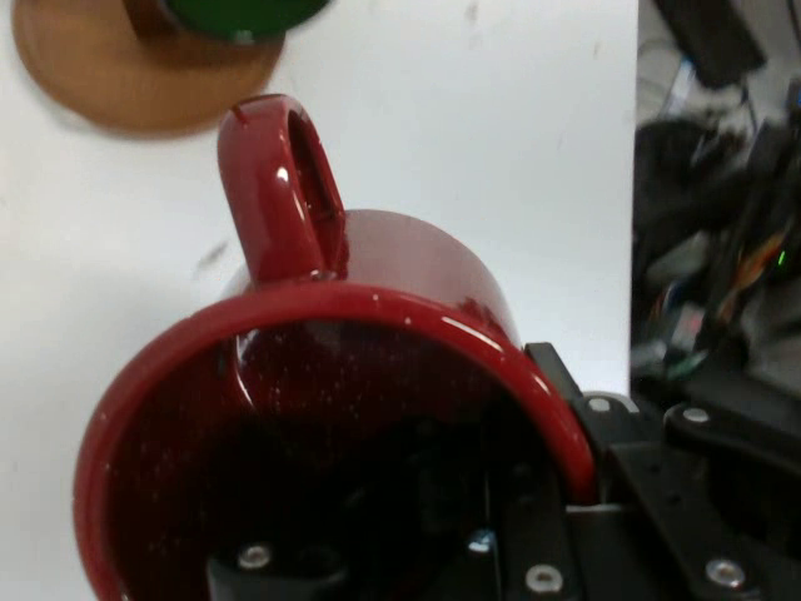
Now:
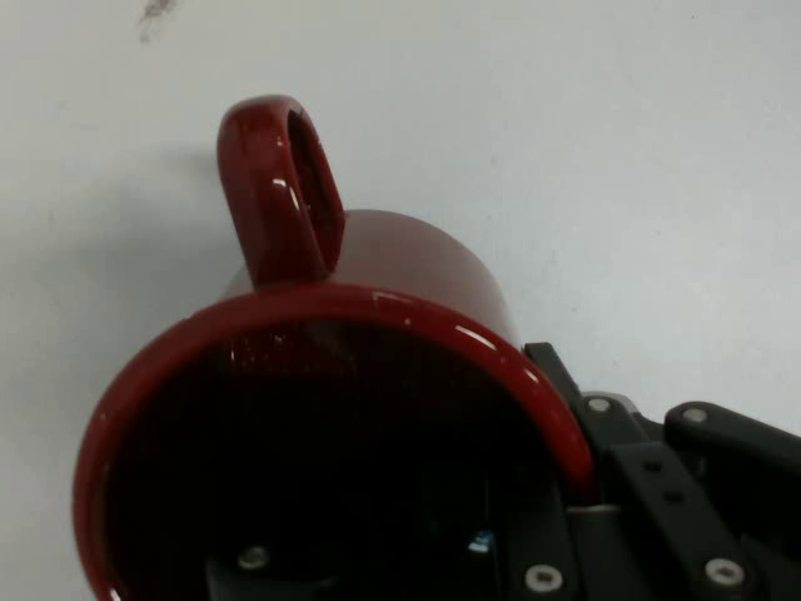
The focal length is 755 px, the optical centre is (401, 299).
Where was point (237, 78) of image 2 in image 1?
hidden
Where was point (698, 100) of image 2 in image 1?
hidden
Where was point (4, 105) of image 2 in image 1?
[104, 316]
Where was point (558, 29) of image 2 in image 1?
hidden
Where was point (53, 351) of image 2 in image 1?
hidden
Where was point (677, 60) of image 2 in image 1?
hidden
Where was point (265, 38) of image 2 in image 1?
hidden
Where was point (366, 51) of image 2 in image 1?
hidden
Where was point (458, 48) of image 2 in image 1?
hidden
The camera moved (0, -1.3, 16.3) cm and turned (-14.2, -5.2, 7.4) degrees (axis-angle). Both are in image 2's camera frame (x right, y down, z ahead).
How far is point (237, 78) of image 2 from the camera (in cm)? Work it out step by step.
In image 1: hidden, so can't triangulate
Depth by eye ~ 23.3 cm
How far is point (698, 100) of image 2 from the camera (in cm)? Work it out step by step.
In image 1: hidden, so can't triangulate
Depth by eye ~ 23.9 cm
